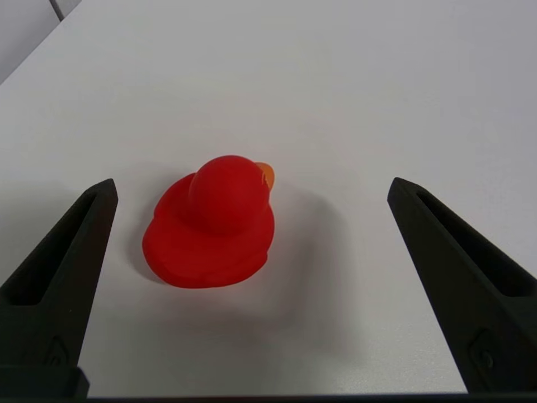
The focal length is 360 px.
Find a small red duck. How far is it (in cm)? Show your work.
Position in the image: (208, 235)
Opposite edges: (208, 162), (208, 287)
Apparent size = 287 - 162 = 125 px
Real size: about 4.4 cm
Distance = focal length * real size / apparent size = 360 * 4.4 / 125 = 12.7 cm
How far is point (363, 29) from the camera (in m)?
0.19
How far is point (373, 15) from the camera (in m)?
0.20
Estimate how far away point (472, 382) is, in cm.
7.8
